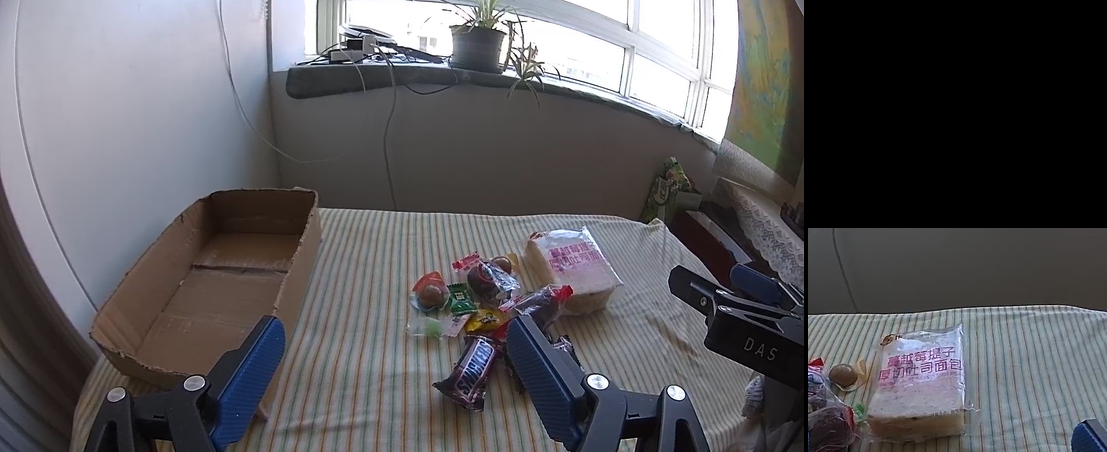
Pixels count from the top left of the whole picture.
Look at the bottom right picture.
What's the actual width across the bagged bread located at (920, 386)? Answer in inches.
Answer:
3.2 inches
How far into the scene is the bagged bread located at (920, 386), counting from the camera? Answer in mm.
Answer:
262 millimetres
